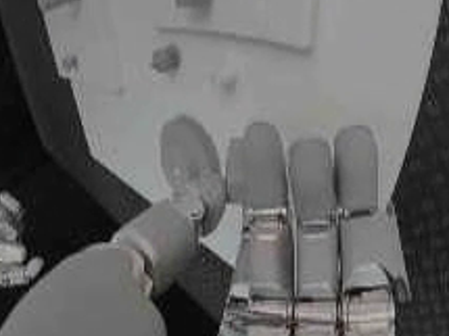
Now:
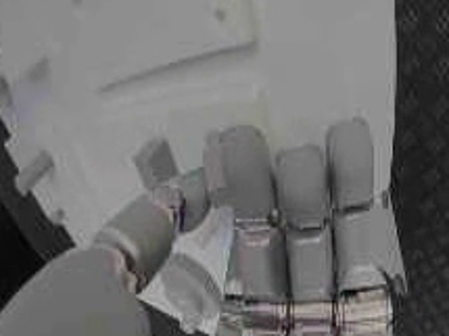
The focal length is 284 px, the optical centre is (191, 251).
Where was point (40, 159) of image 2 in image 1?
out of view
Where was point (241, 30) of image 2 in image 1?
out of view
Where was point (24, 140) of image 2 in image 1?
out of view
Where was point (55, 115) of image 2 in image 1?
out of view
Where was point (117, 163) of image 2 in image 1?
out of view
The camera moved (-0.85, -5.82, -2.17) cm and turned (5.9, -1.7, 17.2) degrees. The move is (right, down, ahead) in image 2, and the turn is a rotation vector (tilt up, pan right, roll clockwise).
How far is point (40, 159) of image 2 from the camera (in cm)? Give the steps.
Match in image 1: out of view, so can't triangulate
Estimated depth ≈ 22.2 cm
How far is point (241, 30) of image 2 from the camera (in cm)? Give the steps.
Match in image 1: out of view, so can't triangulate
Estimated depth ≈ 8.9 cm
